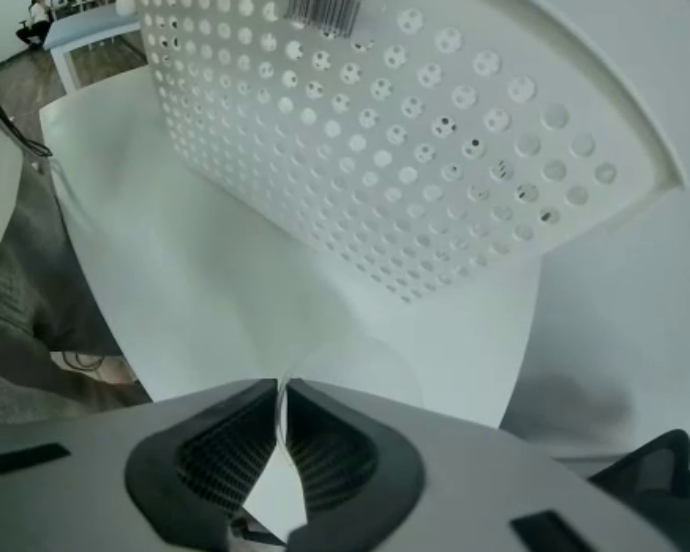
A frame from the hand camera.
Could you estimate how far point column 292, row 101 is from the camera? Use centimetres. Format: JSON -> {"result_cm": 10.9}
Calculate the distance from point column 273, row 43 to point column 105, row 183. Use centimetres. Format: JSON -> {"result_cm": 22.6}
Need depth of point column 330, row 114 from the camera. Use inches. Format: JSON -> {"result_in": 4.3}
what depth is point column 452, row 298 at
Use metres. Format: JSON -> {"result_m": 0.256}
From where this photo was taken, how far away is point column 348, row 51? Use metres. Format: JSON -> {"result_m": 0.080}
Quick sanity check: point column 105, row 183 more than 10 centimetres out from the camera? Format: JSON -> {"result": true}
